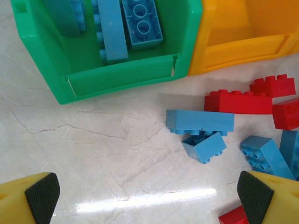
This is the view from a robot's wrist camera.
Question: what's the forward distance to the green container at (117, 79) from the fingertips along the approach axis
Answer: About 8.4 centimetres.

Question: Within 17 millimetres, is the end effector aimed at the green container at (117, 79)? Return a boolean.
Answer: False

